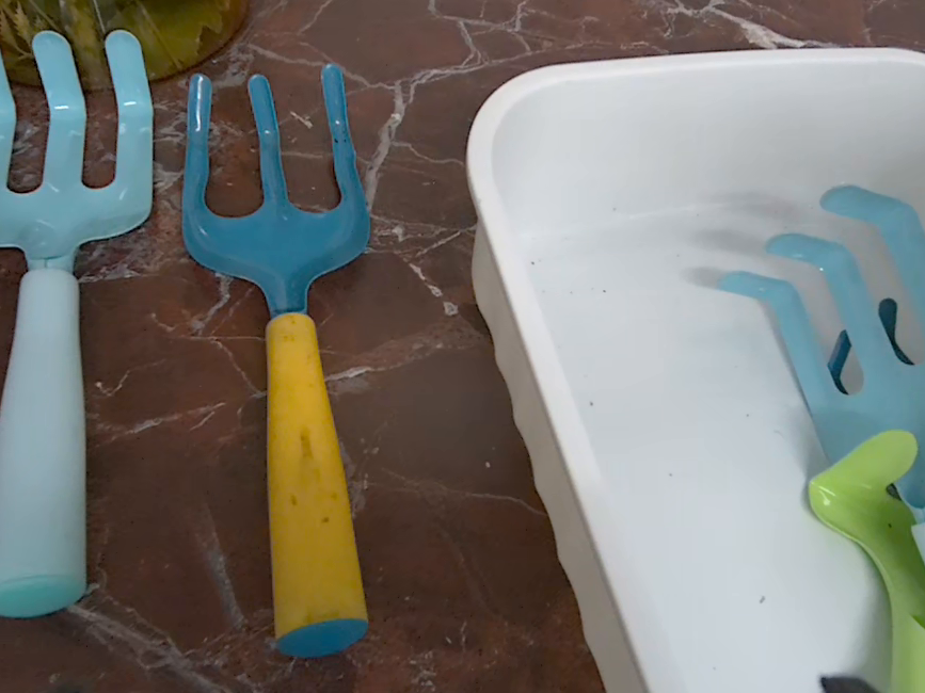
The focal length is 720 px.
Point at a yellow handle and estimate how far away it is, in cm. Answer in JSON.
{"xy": [320, 597], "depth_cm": 19.5}
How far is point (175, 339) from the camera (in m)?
0.25
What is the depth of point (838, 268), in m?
0.27
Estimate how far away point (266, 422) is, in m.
0.24
